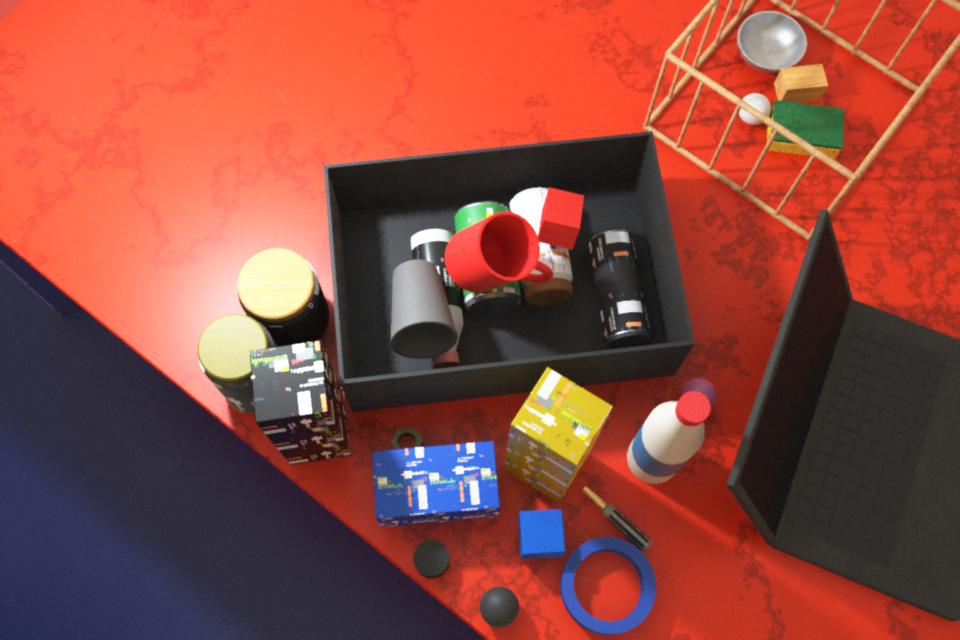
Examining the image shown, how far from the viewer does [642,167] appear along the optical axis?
4.054 feet

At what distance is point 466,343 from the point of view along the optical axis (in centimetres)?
121.8

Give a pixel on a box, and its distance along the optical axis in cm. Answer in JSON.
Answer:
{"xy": [435, 484], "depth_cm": 110.1}

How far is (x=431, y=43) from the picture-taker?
136.0 cm

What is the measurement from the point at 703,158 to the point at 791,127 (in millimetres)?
114

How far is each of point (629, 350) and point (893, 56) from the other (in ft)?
1.988

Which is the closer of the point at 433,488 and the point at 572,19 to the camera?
the point at 433,488

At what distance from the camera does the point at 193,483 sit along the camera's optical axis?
1834mm

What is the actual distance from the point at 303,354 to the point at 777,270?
0.601 metres

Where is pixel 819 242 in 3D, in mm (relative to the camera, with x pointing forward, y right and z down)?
(1075, 356, -81)

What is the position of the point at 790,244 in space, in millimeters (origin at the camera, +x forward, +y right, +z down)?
(1267, 384, -93)

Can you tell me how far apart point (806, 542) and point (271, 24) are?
0.934 meters

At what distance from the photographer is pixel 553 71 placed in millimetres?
1347

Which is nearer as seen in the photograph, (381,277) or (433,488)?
(433,488)

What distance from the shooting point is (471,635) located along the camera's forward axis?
175.1 centimetres

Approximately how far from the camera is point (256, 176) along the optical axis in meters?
1.292

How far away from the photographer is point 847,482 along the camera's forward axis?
3.792 feet
